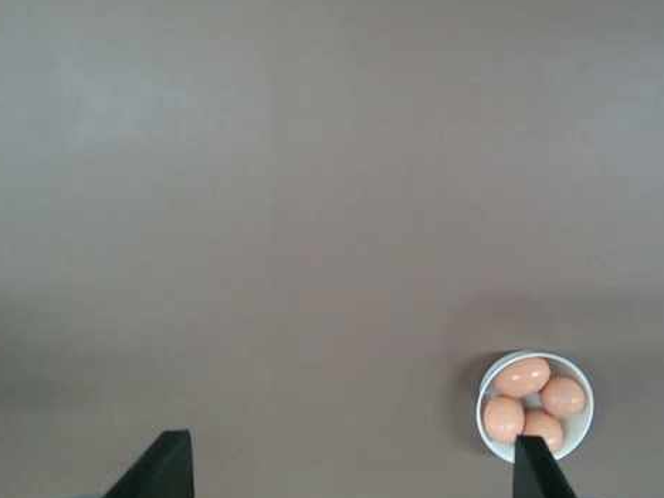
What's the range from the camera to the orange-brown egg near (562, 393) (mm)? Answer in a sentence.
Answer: The camera depth at the orange-brown egg near (562, 393) is 554 millimetres.
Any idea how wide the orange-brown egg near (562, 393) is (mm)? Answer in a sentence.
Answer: For the orange-brown egg near (562, 393), the width is 43 millimetres.
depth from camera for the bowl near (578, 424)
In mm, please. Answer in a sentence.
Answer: The camera sees the bowl near (578, 424) at a depth of 566 millimetres.
